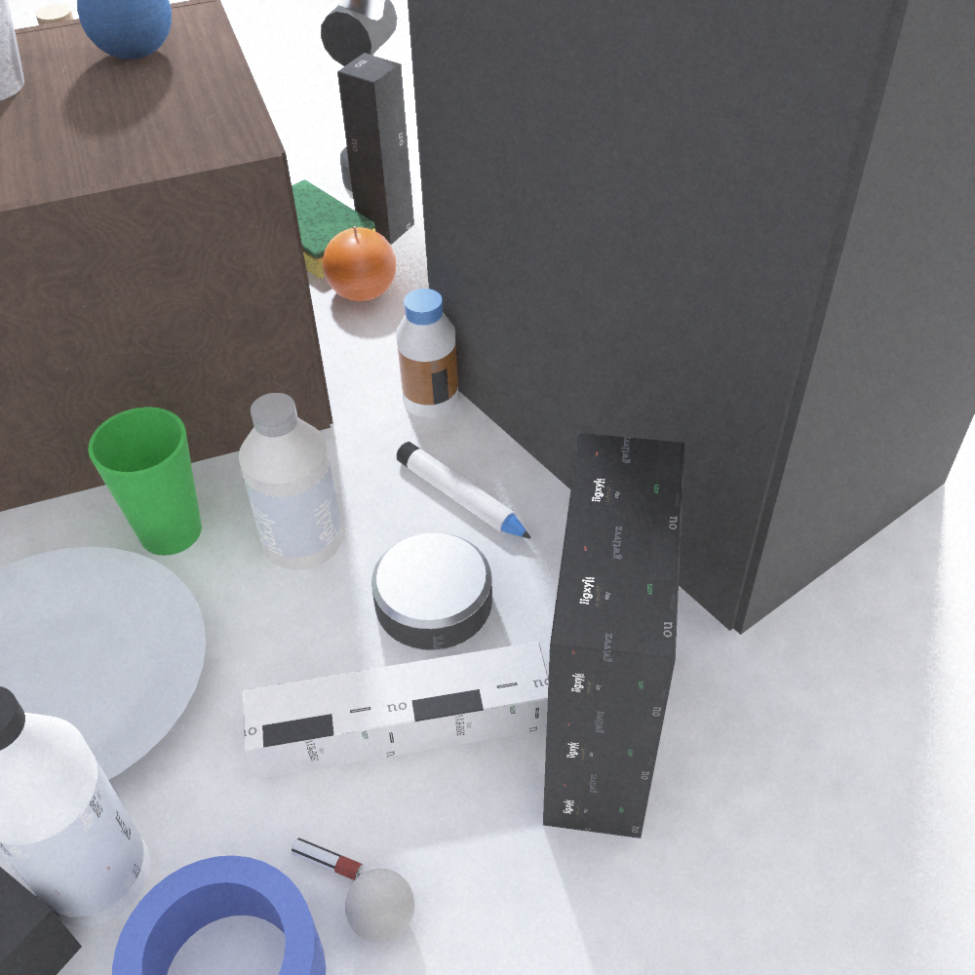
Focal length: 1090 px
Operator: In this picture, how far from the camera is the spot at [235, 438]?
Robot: 89.2 cm.
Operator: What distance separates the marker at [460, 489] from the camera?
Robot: 84.5 cm.
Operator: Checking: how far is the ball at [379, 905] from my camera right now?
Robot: 60.8 cm.
